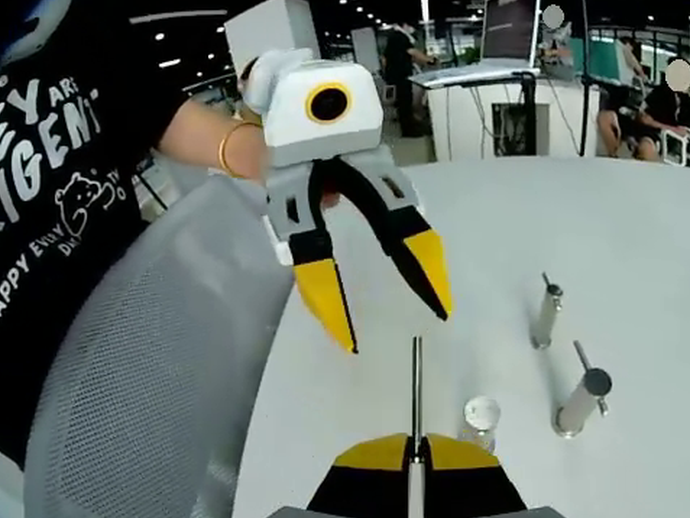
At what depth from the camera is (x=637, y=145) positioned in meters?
1.227

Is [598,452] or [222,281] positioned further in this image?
[222,281]

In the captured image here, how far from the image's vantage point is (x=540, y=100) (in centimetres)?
148.9

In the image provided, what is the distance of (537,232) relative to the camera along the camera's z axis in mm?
322

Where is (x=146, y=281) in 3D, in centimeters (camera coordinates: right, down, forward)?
(-19.9, 1.4, 25.8)

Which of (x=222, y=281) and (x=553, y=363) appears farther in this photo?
(x=222, y=281)

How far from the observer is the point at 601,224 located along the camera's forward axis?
0.300 m

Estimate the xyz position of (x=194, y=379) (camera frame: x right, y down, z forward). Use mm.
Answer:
(-161, 116, 273)

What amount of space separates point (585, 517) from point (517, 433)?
8.4 centimetres

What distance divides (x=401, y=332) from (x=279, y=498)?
0.178m

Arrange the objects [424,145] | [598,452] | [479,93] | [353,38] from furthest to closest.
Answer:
1. [353,38]
2. [424,145]
3. [479,93]
4. [598,452]

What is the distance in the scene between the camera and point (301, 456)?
198 mm

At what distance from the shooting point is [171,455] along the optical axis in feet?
0.709

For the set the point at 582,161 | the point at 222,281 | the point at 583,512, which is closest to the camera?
the point at 583,512

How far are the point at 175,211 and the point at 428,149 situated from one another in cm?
295.3

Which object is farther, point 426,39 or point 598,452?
point 426,39

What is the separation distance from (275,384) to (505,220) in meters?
0.333

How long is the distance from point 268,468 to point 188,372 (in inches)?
5.18

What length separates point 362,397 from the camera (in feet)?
0.741

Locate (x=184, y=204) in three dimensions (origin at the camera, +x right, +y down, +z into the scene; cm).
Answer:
(-18.4, -6.6, 31.2)

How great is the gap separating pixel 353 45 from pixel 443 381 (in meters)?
4.852

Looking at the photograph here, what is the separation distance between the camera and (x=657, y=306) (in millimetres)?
182

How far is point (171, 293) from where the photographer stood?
10.92 inches
